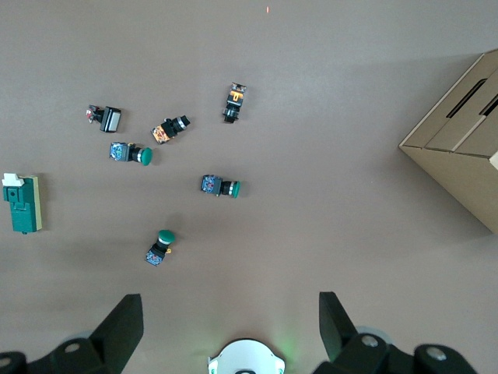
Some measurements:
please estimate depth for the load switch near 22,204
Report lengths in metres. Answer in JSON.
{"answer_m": 0.622}
